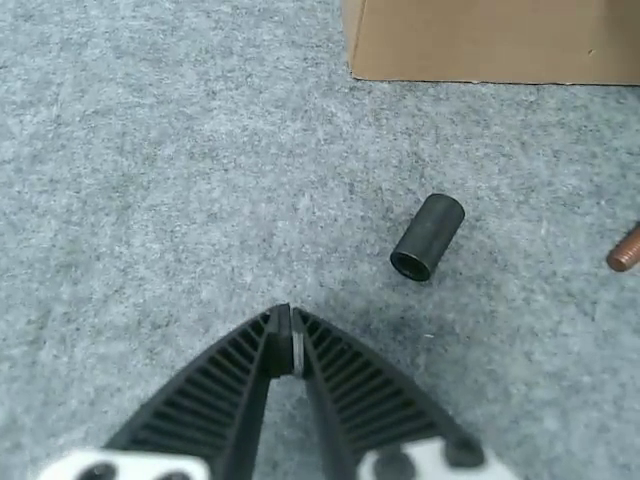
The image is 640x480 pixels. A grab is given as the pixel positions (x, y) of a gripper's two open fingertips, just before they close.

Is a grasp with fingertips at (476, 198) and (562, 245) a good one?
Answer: No

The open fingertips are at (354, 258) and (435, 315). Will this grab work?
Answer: No

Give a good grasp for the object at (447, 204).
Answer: [[382, 216], [467, 265]]

